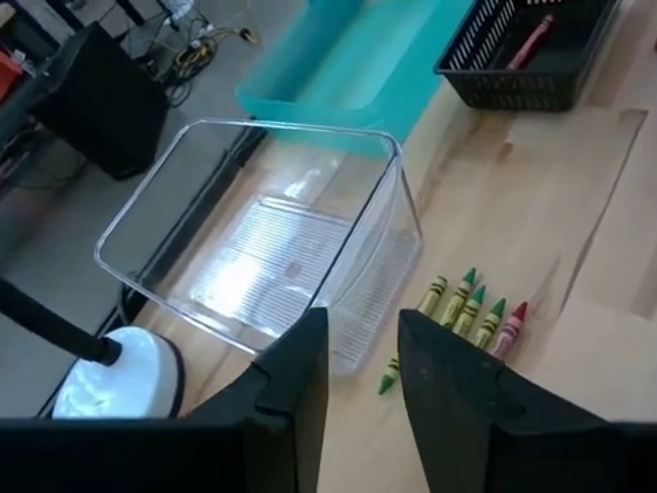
[request] does the red crayon @ 531,43 fall within 10 in of gripper tips
(Y/N)
[reply] N.
